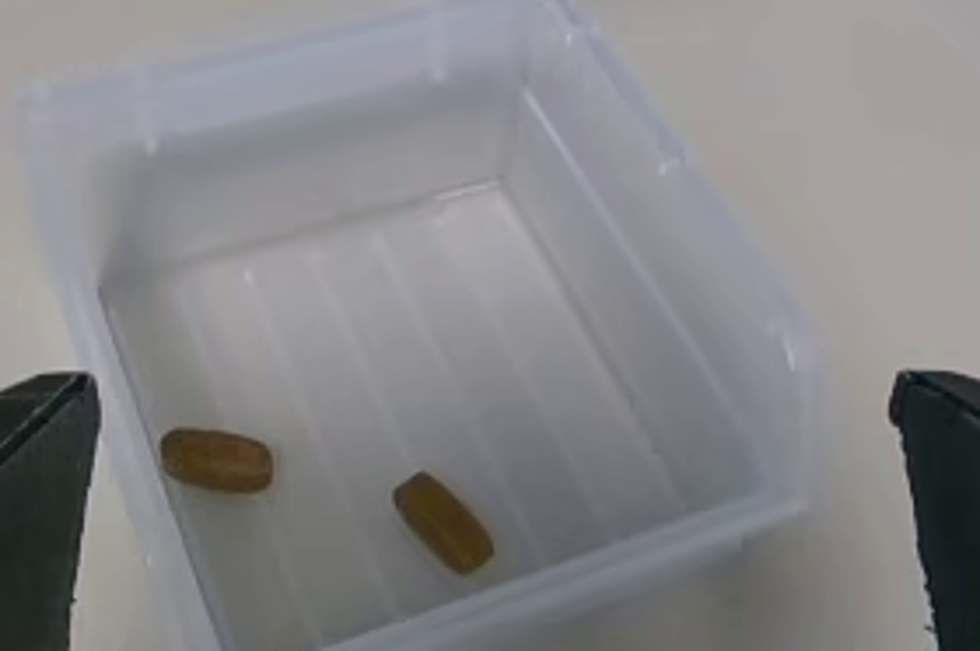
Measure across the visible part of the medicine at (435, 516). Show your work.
Physical span ≈ 1.9 cm
Edge pixels: (402, 483), (481, 562)
Apparent span = √((481 - 402)² + (562 - 483)²) = 112 px
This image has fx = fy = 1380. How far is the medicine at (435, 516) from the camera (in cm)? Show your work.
Depth = focal length · physical span / apparent span = 1380 · 1.9 / 112 = 23.4 cm
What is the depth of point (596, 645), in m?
0.231
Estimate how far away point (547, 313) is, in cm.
27.3
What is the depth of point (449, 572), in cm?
23.7
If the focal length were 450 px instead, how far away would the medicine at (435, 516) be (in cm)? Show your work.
Depth = focal length · physical span / apparent span = 450 · 1.9 / 112 = 7.6 cm
